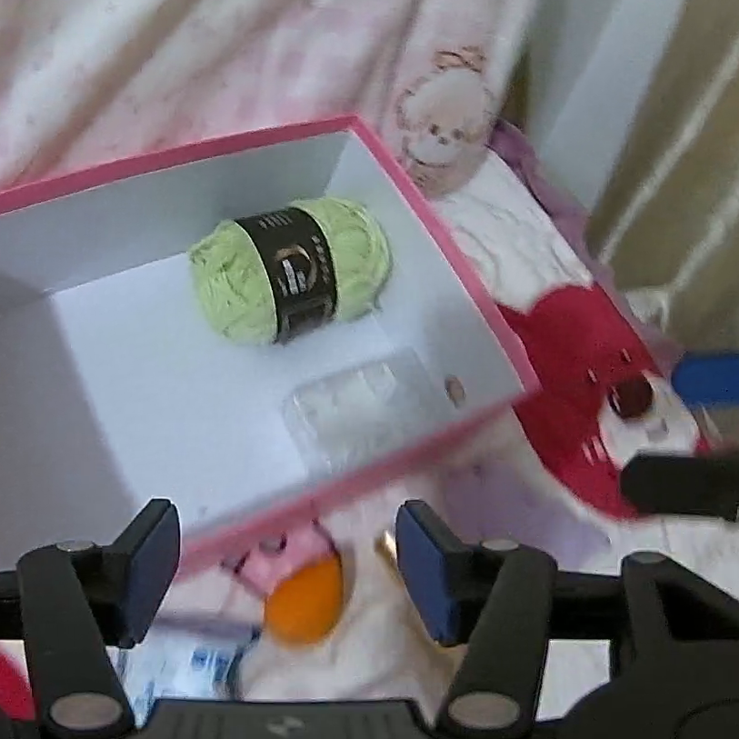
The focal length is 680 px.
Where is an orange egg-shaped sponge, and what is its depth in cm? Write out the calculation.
Location: (301, 610)
Opposite edges: (265, 599), (344, 599)
Apparent size = 344 - 265 = 79 px
Actual size ~ 4.2 cm
Depth = focal length * actual size / apparent size = 680 * 4.2 / 79 = 36.2 cm
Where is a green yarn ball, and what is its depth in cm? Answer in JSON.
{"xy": [230, 281], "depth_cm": 39.0}
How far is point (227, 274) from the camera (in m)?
0.390
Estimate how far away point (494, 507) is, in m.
0.402
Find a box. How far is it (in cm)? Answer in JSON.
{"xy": [84, 388], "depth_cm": 39.6}
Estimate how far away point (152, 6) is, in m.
0.341
